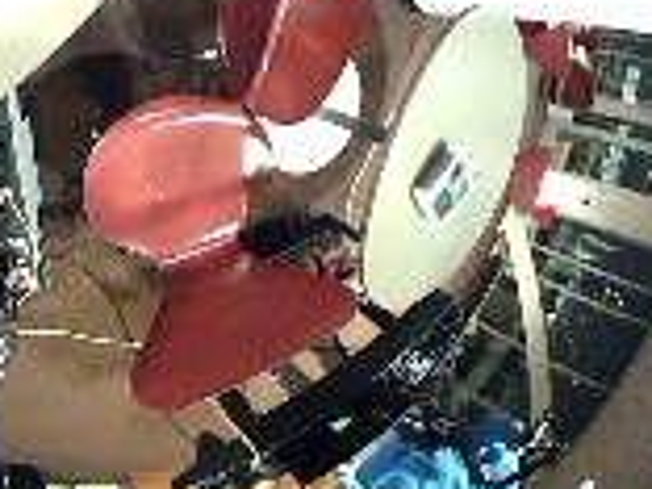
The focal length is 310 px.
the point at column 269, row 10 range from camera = 11.5 in.
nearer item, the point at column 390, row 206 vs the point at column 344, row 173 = The point at column 390, row 206.
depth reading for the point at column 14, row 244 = 24.7 in.
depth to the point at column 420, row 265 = 39.0 in.
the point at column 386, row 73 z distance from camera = 60.9 in.
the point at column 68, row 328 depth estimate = 47.1 in.
